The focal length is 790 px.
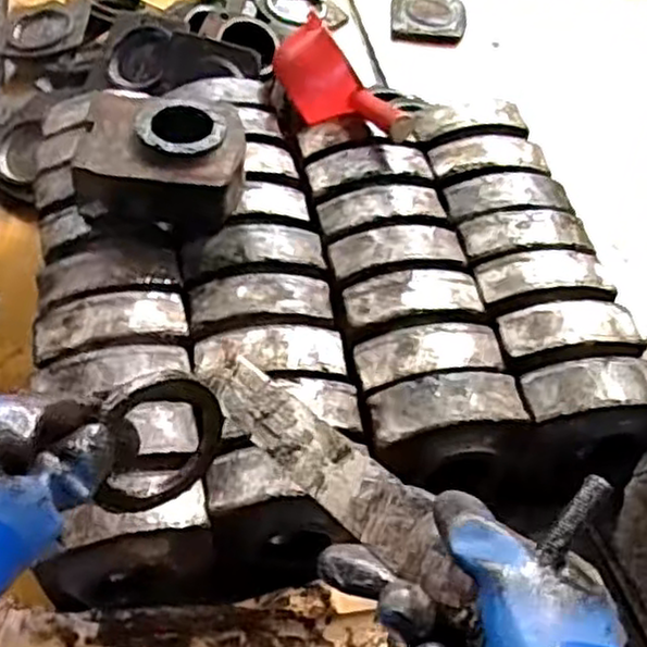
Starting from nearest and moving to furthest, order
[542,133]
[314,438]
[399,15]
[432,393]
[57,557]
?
[314,438], [57,557], [432,393], [542,133], [399,15]

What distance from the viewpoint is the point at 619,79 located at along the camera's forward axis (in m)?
1.378

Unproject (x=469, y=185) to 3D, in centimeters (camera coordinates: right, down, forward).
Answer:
(17.8, -16.9, 96.5)

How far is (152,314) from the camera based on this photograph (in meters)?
0.824

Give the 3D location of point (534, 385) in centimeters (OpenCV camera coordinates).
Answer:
(21.4, 6.3, 79.9)

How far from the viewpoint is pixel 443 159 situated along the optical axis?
39.36 inches

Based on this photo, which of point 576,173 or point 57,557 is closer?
point 57,557

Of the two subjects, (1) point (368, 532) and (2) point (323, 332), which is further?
(2) point (323, 332)

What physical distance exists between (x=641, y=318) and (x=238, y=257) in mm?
567

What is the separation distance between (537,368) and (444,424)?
13.1 cm

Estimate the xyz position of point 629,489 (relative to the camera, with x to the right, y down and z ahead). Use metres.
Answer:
(0.350, 0.191, 0.900)

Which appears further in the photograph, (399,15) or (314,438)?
(399,15)

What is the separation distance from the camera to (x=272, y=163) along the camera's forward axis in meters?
0.984

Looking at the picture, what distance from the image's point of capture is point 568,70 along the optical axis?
4.552 ft

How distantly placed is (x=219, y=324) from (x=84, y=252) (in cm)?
17.7

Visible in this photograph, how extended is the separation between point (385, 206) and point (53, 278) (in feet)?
1.265

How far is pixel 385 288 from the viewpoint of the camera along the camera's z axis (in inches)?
34.00

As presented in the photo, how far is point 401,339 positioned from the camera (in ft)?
2.721

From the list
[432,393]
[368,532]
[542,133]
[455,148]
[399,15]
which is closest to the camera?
[368,532]

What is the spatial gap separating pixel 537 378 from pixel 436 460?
13.9cm

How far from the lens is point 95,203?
2.875 feet

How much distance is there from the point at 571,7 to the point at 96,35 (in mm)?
860

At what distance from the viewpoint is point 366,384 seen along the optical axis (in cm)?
80.3
